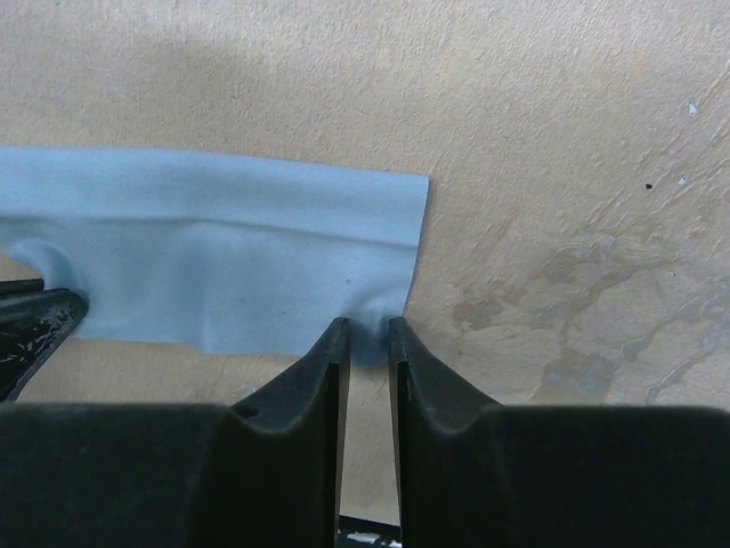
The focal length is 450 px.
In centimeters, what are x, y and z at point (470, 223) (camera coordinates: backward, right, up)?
(-13.8, 3.0, 1.7)

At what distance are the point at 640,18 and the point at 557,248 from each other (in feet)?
0.21

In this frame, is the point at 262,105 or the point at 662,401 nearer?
the point at 262,105

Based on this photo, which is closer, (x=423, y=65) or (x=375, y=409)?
(x=423, y=65)

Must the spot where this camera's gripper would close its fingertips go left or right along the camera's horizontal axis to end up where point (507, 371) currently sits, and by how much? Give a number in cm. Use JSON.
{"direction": "right", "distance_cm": 4.8}

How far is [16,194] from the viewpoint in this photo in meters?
0.14

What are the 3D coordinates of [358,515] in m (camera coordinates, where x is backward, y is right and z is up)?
(-0.186, -0.006, -0.098)

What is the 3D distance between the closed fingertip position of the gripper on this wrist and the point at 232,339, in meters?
0.05

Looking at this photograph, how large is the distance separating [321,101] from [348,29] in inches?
0.78

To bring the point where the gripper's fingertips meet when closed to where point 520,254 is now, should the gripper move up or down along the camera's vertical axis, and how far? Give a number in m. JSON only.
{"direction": "up", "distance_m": 0.024}

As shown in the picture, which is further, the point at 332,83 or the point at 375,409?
the point at 375,409

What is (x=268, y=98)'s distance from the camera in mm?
127

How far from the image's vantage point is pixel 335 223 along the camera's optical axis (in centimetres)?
13.8

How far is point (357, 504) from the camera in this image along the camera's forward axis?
184 millimetres

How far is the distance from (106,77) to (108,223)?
43 millimetres

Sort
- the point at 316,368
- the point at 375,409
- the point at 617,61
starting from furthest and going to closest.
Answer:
the point at 375,409 > the point at 617,61 > the point at 316,368

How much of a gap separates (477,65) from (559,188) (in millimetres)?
43

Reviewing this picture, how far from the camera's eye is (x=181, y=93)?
0.13m

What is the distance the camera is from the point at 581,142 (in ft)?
0.42

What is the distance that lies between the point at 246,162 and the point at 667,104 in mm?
120

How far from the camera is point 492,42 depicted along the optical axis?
4.69 inches

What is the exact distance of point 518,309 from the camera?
148mm

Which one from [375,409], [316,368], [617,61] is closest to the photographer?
[316,368]

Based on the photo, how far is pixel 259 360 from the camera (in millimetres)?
160

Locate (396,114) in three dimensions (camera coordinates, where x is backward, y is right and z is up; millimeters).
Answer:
(-127, 7, 47)

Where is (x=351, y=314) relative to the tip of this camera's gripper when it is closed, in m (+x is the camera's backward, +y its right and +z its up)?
(0.000, -0.006, 0.004)
